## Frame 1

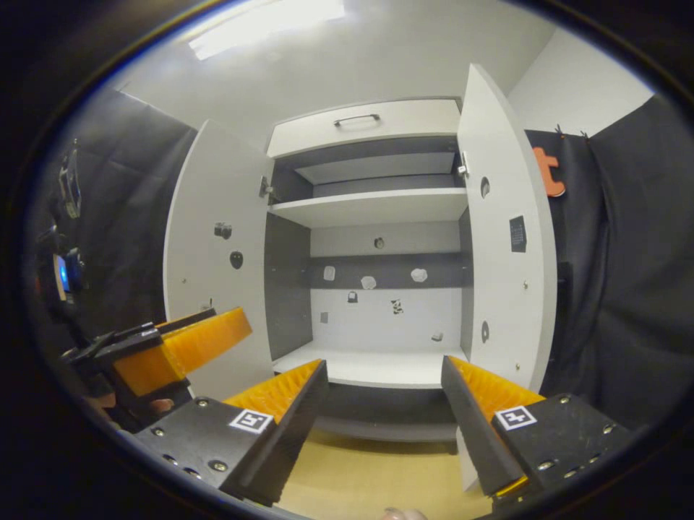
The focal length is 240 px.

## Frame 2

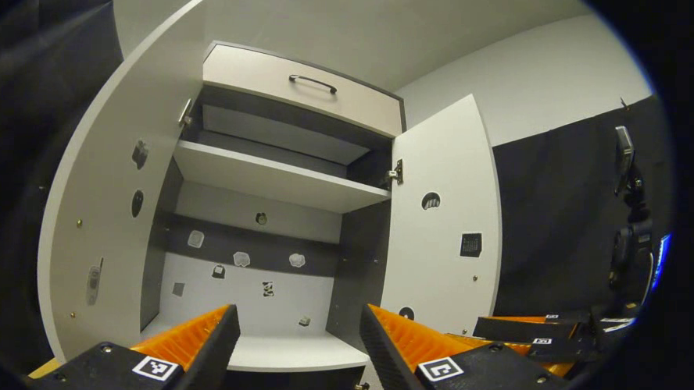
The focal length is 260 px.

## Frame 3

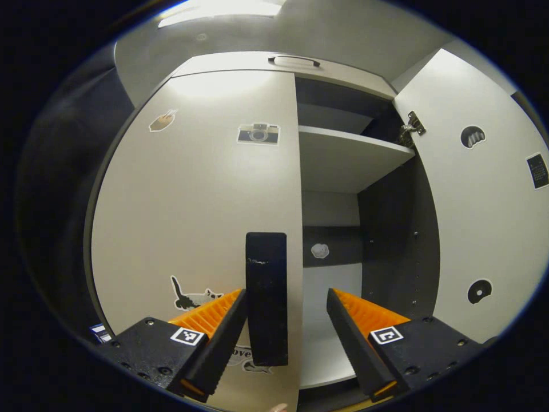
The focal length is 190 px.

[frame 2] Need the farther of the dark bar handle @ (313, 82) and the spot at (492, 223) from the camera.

dark bar handle @ (313, 82)

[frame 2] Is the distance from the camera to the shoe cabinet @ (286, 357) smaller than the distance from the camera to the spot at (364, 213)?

yes

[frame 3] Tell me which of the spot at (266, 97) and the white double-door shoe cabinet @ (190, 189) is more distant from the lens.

spot at (266, 97)

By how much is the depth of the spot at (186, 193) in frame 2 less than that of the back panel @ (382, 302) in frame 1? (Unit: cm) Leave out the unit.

14.0

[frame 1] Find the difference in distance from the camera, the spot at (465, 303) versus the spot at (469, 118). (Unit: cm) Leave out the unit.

28.2

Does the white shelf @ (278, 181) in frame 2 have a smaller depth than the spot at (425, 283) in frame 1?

yes

